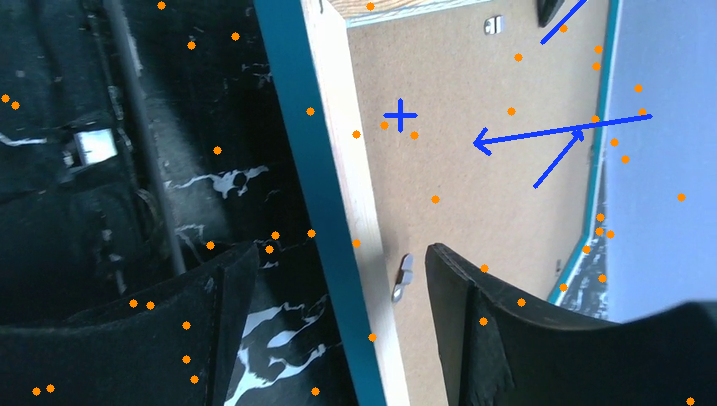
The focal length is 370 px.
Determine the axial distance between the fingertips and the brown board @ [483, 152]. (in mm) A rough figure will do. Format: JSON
{"estimate_mm": 77}
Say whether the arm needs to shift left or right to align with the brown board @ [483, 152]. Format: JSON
{"estimate": "right"}
